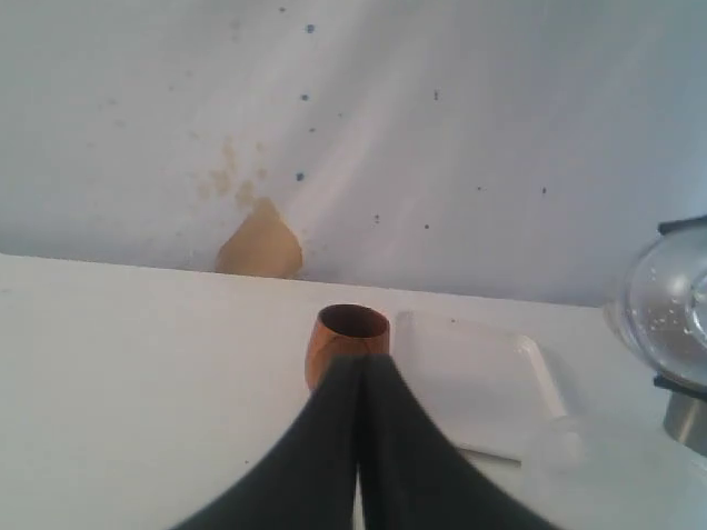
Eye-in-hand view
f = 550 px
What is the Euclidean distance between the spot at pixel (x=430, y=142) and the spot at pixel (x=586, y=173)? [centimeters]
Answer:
roughly 19.0 centimeters
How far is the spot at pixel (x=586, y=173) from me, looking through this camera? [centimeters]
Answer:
roughly 63.9 centimeters
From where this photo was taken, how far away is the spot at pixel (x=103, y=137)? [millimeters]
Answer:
roughly 569 millimeters
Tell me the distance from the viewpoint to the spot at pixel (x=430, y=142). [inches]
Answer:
roughly 23.9 inches
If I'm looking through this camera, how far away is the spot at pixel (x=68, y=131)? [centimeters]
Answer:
roughly 56.2 centimeters
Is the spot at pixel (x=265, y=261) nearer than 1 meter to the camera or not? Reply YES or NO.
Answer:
YES
